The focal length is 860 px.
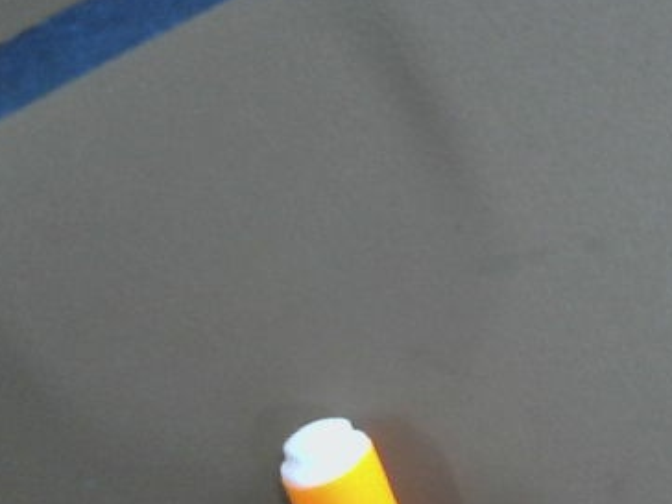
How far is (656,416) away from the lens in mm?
147

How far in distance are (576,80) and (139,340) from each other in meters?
0.09

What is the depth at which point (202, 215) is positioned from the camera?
0.472 feet

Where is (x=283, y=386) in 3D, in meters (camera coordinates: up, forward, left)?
(-0.023, 0.148, 0.009)

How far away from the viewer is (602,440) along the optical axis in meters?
0.15

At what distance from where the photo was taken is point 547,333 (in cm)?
14.6

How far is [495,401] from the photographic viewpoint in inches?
5.81

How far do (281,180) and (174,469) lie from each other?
54 millimetres

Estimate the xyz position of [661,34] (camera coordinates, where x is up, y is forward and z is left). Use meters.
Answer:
(0.036, 0.138, -0.053)

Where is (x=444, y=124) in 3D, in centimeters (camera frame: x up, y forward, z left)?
(2.1, 14.1, -1.8)

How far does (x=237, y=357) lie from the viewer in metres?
0.15

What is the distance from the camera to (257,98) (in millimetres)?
141

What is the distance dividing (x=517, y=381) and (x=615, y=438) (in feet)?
0.07

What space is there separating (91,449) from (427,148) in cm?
7.7

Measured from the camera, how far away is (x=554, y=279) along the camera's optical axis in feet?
0.47

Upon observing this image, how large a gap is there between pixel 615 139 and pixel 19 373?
10.7cm

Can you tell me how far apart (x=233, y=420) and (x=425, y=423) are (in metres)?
0.03

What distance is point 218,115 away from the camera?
141 millimetres
